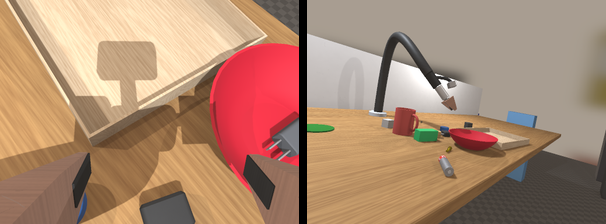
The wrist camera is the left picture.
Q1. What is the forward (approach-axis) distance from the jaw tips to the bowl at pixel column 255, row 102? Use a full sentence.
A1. The remaining forward travel before the fingers are even with the bowl at pixel column 255, row 102 is 15.2 centimeters.

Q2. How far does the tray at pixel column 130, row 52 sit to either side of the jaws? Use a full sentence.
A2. Seen from the wrist camera, the tray at pixel column 130, row 52 is offset from the fingertips by 2.9 centimeters to the left.

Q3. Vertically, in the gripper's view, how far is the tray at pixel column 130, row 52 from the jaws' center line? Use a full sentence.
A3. To line the gripper up with the tray at pixel column 130, row 52 in its own frame, it must move 3.5 centimeters up.

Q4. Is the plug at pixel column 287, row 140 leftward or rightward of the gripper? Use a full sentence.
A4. Aligning the TCP with the plug at pixel column 287, row 140 requires a shift to the right.

